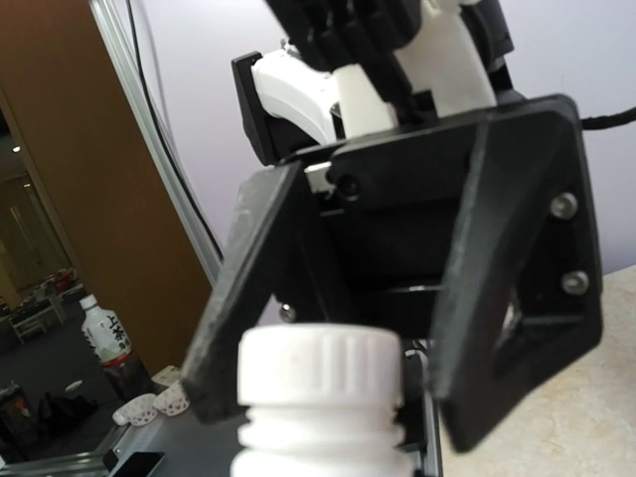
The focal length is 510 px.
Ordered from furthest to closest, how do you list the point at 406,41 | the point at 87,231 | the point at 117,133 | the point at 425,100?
the point at 87,231
the point at 117,133
the point at 425,100
the point at 406,41

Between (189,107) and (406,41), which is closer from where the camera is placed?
(406,41)

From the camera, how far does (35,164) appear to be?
1479 millimetres

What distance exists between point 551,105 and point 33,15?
65.04 inches

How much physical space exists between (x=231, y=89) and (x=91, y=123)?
86.2cm

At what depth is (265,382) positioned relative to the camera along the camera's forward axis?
79 mm

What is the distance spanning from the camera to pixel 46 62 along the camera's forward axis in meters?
1.378

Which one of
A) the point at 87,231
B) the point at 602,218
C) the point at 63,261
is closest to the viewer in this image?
the point at 602,218

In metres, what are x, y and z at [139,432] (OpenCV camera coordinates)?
(-0.297, 0.332, 0.812)

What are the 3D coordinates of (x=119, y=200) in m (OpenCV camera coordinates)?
(-0.588, -0.118, 1.482)

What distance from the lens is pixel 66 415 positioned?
9.427 ft

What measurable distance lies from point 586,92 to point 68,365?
3924 millimetres

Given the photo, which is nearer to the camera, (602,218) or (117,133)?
(602,218)

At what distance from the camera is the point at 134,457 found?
72.5 centimetres

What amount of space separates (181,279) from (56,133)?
1.962ft

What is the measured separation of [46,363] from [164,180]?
12.615ft

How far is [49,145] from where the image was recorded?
1455 mm

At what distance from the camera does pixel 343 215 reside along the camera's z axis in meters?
0.157

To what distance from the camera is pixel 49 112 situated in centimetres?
142.3

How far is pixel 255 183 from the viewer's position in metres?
0.154

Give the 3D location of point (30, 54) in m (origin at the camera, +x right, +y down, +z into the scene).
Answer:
(-0.863, -0.564, 1.375)

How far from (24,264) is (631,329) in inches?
214.39
